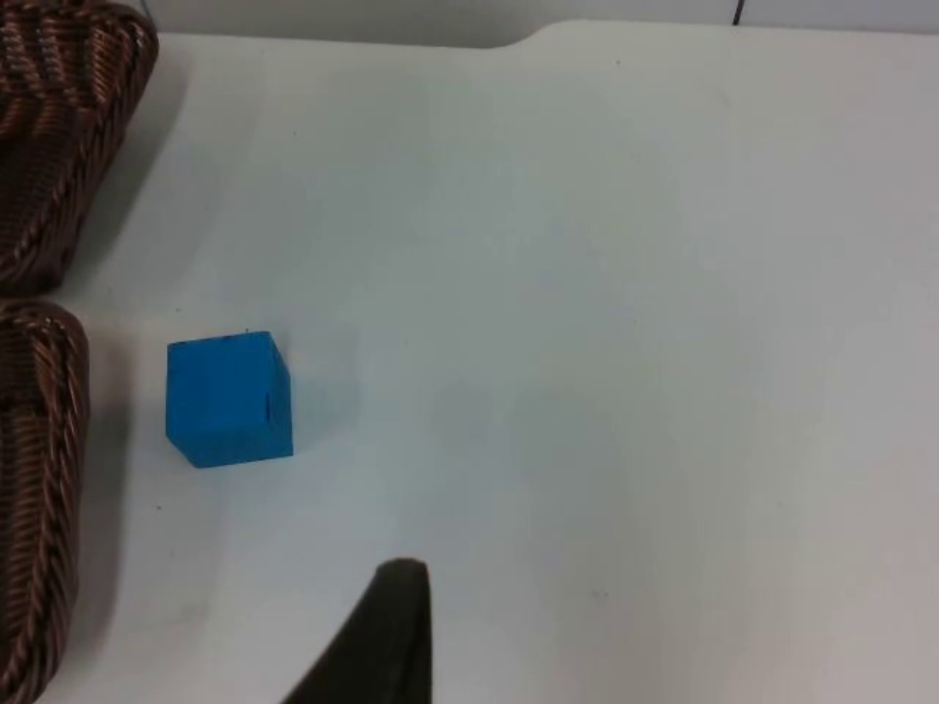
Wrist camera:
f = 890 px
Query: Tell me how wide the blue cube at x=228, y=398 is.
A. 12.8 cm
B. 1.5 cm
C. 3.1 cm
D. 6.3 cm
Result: D
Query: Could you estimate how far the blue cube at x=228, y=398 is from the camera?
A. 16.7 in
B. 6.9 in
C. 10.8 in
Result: A
